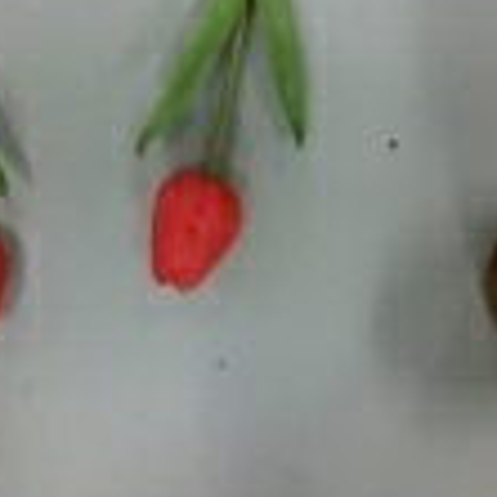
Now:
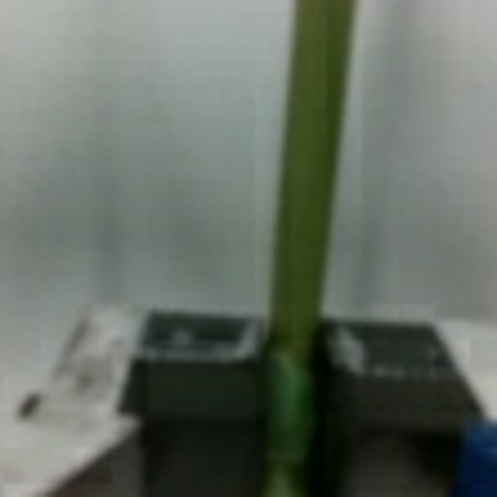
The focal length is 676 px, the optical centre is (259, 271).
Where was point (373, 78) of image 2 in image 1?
out of view
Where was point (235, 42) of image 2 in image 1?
out of view
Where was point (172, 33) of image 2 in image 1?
out of view
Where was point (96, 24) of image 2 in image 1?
out of view
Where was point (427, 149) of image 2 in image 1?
out of view
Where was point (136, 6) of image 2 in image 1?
out of view
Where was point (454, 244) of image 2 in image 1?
out of view
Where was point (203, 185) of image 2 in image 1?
out of view
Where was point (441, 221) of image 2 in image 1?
out of view
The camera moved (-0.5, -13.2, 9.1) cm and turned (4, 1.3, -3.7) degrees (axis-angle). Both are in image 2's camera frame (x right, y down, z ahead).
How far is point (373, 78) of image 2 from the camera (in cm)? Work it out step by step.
Same point in image 1: out of view, so can't triangulate
Estimated depth: about 31.8 cm
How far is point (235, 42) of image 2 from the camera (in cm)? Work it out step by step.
Same point in image 1: out of view, so can't triangulate
Estimated depth: about 31.4 cm
